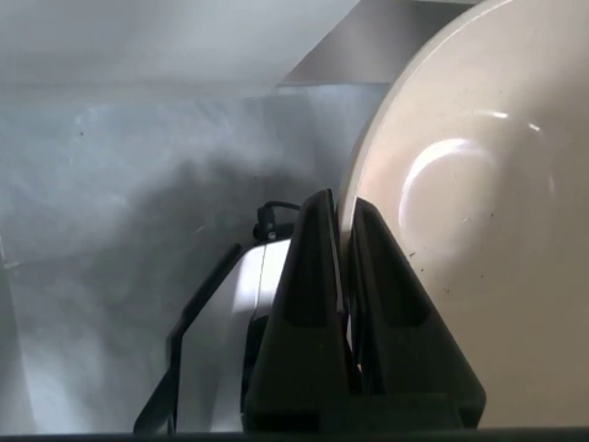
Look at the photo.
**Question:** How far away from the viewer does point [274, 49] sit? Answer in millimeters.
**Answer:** 435 millimeters.

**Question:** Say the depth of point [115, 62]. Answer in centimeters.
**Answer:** Somewhere near 38.9 centimeters.

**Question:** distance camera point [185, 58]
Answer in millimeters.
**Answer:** Close to 414 millimeters.

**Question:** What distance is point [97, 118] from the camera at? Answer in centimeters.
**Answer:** It's roughly 65.7 centimeters from the lens.

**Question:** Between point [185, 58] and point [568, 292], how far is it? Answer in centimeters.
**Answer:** That's roughly 39.4 centimeters.

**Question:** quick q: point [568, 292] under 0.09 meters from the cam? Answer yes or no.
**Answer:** no

